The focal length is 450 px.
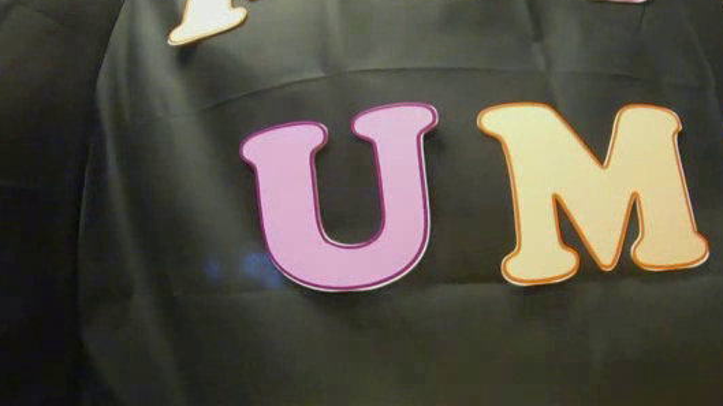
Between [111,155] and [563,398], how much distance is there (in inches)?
34.97

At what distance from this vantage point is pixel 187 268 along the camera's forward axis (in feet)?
2.183

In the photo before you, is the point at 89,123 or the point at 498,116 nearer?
the point at 498,116

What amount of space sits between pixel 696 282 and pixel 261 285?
2.198ft

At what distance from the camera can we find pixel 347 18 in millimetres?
696

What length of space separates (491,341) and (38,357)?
27.37 inches

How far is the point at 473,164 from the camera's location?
0.616m

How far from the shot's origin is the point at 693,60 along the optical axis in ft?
1.851

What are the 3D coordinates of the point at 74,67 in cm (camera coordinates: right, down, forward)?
(-52.1, -33.1, 65.9)

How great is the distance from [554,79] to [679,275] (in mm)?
384

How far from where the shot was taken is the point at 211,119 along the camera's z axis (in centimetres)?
70.3

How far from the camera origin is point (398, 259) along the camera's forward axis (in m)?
0.610

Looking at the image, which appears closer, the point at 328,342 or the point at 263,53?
the point at 328,342

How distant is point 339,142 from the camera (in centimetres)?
65.6

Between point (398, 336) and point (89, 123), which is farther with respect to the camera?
point (89, 123)

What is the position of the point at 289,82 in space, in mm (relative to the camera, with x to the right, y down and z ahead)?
(-116, -229, 690)

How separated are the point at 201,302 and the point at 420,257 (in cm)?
35.6

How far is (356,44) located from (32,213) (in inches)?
23.29

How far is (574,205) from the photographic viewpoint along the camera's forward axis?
1.888ft

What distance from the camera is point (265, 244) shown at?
650 mm

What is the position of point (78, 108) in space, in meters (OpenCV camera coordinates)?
(-0.508, -0.236, 0.673)
